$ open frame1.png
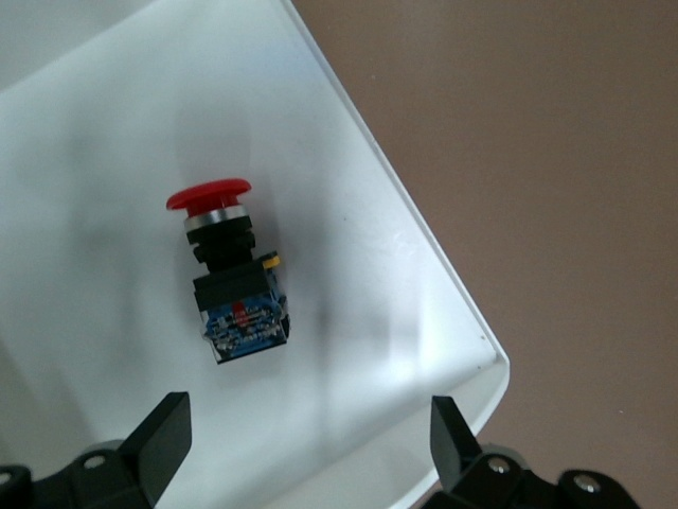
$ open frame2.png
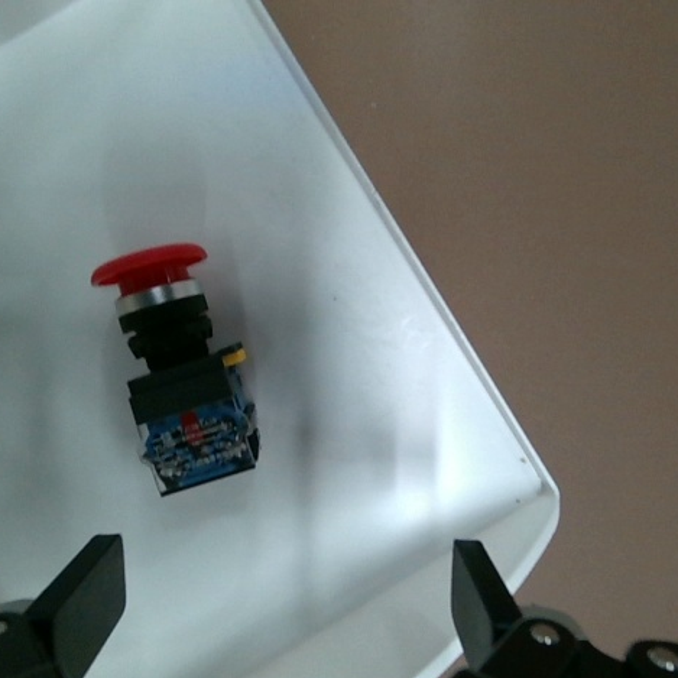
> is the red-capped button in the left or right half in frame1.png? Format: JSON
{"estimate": "left"}
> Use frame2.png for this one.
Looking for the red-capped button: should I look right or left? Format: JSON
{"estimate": "left"}
